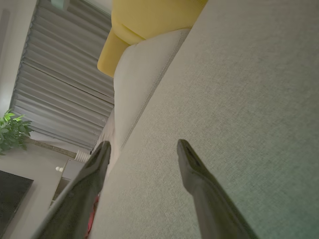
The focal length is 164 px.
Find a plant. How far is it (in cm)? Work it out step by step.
Position in the image: (8, 130)
Edge pixels: (1, 155), (16, 115)
Apparent span = √((16 - 1)² + (155 - 115)²) = 43 px
Real span ≈ 80.1 cm
Depth = focal length · real span / apparent span = 164 · 80.1 / 43 = 305.5 cm
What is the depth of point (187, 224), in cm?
17.1
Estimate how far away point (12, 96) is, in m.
3.553
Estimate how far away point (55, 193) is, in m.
2.585
